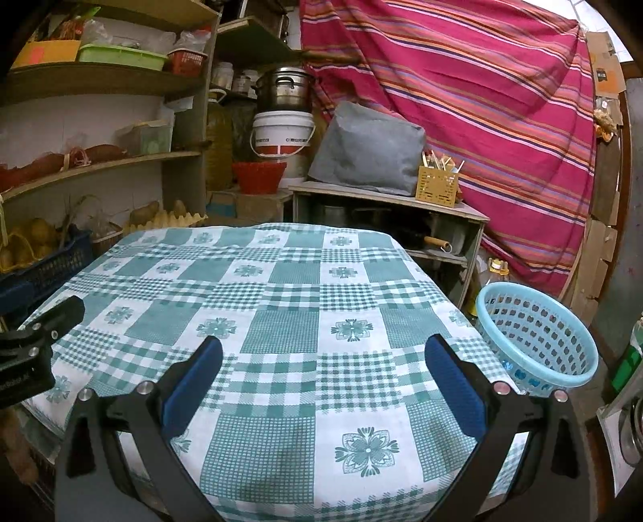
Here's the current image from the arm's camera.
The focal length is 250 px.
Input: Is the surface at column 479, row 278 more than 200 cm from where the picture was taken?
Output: no
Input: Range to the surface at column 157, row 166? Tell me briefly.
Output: Somewhere near 85.7 cm.
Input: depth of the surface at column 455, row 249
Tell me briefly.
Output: The surface at column 455, row 249 sits about 87.8 cm away.
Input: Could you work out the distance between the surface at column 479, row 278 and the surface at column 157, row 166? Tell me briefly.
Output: I get 160.5 cm.
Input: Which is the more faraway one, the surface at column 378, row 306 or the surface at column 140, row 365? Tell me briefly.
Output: That's the surface at column 378, row 306.
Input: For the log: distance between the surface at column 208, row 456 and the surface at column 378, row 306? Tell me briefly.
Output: That's roughly 27.1 cm.
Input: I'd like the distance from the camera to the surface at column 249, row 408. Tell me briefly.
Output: Looks like 17.3 cm.
